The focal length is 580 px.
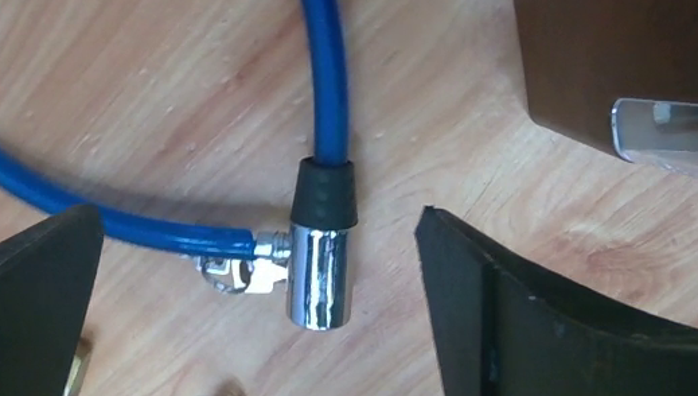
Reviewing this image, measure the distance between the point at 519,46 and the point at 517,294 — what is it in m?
0.128

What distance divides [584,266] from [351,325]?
0.091 m

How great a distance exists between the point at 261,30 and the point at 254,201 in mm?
66

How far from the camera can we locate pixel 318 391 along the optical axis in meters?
0.257

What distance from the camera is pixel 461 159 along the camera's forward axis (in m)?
0.213

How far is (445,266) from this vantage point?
0.127m

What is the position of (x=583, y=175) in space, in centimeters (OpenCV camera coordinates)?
(8.0, -0.8, 21.2)

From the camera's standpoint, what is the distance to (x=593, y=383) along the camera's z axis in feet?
0.233

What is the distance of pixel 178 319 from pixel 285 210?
0.074 m

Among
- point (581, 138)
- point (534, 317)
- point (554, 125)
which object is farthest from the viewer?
point (554, 125)

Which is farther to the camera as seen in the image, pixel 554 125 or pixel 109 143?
pixel 109 143

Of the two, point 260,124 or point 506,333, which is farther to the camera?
point 260,124

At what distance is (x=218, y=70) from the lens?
0.683ft

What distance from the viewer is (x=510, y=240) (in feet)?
0.731

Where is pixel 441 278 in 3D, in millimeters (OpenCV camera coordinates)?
(19, 17, 130)

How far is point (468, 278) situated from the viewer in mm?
112

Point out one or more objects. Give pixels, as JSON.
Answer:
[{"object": "blue cable lock", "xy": [319, 268]}]

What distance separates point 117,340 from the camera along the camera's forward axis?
0.258 metres
